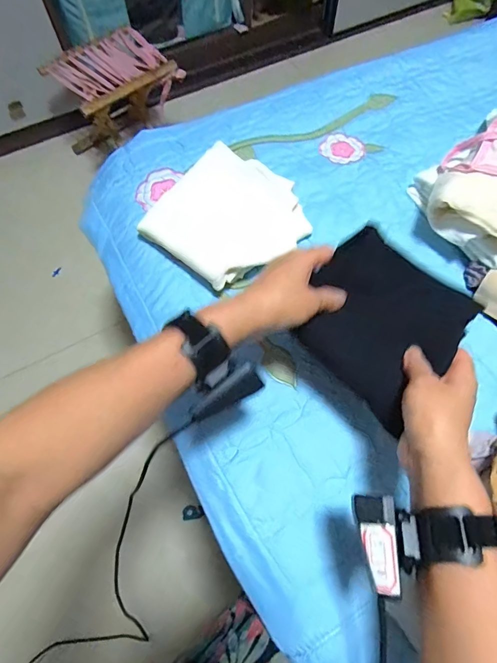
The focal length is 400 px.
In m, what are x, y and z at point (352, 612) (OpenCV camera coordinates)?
(0.097, 0.262, 0.371)

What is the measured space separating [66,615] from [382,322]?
882 mm

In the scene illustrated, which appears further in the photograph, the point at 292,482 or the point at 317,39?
the point at 317,39

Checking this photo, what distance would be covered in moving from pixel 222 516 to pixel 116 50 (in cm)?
128.1

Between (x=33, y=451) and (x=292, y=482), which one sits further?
(x=292, y=482)

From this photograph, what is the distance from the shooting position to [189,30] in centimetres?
144.7

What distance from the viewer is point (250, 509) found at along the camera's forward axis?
1.366 ft

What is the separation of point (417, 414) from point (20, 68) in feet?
4.694

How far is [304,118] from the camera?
675mm

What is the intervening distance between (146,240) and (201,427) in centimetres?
27.6

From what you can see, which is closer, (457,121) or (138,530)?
(457,121)

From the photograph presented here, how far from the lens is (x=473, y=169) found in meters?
0.501

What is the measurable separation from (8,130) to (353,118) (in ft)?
3.731

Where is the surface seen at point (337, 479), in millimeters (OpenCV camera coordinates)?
(95, 158, 426)

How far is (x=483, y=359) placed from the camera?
1.601 feet

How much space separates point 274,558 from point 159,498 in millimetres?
525

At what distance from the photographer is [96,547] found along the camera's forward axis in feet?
2.811

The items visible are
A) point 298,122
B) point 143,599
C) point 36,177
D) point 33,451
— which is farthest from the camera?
point 36,177

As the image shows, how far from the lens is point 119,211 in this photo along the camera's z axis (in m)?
0.585

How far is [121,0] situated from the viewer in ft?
4.109

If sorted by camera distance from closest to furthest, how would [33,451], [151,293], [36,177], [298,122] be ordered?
1. [33,451]
2. [151,293]
3. [298,122]
4. [36,177]

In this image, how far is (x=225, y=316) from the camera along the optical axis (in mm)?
341

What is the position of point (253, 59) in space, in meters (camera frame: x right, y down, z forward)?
(0.021, -1.069, 1.567)
